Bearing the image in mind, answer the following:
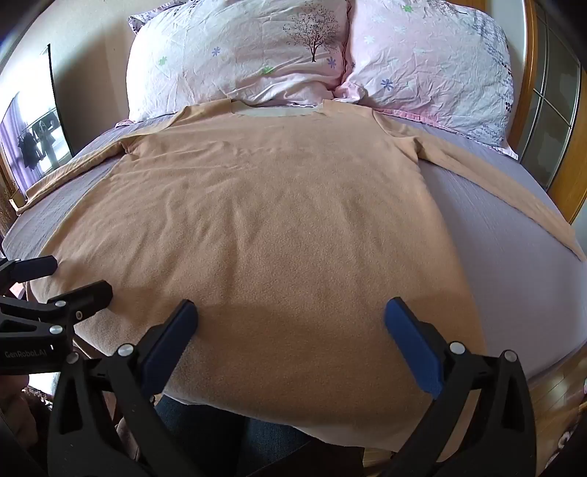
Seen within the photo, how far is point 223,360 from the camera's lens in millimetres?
94

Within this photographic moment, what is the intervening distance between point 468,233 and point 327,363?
16.8 cm

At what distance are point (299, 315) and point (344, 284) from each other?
32 mm

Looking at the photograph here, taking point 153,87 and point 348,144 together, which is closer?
point 348,144

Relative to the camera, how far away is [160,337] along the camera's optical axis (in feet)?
0.240

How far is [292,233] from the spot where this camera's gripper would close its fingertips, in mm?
46

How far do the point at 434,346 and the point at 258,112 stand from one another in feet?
1.345

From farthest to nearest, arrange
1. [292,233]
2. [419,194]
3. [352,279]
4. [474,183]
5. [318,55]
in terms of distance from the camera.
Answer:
1. [318,55]
2. [474,183]
3. [419,194]
4. [292,233]
5. [352,279]

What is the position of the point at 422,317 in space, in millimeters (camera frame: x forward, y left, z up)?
(107, -73, -44)

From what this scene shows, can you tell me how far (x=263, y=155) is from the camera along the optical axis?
0.747ft

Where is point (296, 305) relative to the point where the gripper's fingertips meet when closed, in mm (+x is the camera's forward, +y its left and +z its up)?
(-13, -1, 2)

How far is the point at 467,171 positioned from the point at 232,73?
1.399 ft

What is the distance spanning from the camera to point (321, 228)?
0.154m

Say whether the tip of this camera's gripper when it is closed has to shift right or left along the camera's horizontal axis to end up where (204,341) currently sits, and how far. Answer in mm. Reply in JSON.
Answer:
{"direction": "left", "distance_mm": 46}

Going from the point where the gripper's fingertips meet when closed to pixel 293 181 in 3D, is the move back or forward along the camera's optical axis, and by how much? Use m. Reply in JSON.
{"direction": "forward", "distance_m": 0.063}

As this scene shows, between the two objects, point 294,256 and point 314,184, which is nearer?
point 294,256

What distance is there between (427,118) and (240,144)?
1.339ft

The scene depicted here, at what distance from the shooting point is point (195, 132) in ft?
0.937

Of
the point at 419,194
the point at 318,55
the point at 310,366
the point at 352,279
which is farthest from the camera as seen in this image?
the point at 318,55

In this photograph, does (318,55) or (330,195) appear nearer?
(330,195)

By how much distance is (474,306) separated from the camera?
10.5 centimetres

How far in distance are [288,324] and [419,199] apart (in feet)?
0.504

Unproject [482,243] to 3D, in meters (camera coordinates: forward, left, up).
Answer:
(0.149, -0.171, -0.003)

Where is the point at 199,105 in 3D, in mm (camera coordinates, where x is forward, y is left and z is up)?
(361, 186, 267)

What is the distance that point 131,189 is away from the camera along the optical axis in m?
0.195

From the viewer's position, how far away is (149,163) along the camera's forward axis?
22.9cm

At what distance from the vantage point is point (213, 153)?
0.235m
